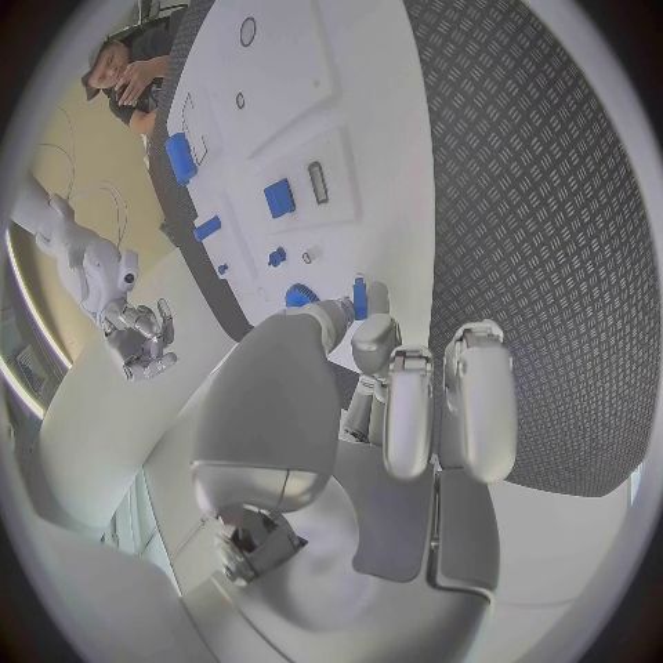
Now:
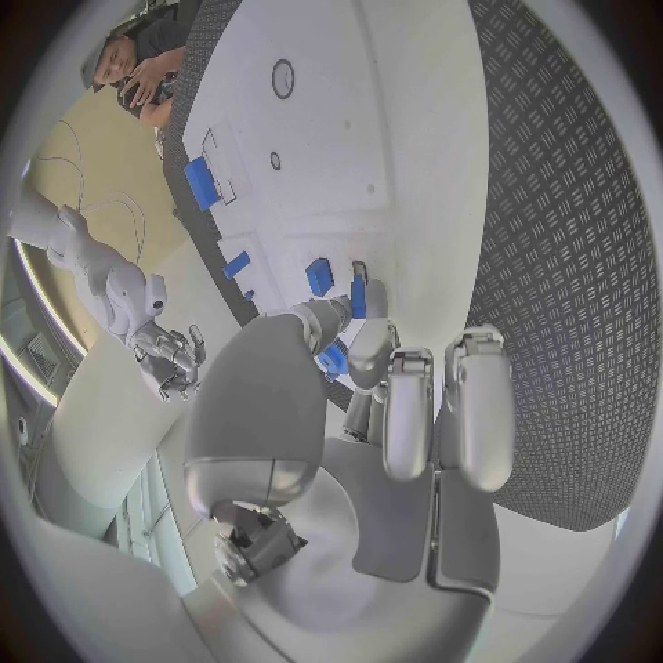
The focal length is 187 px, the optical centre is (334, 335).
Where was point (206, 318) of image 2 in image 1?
[191, 329]
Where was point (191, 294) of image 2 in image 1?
[176, 305]
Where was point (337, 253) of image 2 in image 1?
[295, 169]
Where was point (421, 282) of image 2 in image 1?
[377, 165]
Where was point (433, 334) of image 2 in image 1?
[401, 230]
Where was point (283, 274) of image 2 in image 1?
[251, 228]
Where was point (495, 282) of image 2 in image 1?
[454, 144]
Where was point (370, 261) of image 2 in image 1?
[325, 161]
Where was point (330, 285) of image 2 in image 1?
[290, 207]
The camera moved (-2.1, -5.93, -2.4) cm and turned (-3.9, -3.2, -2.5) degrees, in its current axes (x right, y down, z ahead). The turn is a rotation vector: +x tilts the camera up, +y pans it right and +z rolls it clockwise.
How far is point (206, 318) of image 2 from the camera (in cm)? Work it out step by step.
Same point in image 1: (191, 329)
Lens distortion: too large to triangulate
Depth ≈ 132.9 cm
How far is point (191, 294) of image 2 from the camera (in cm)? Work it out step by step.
Same point in image 1: (176, 305)
Lens distortion: too large to triangulate
Depth ≈ 119.9 cm
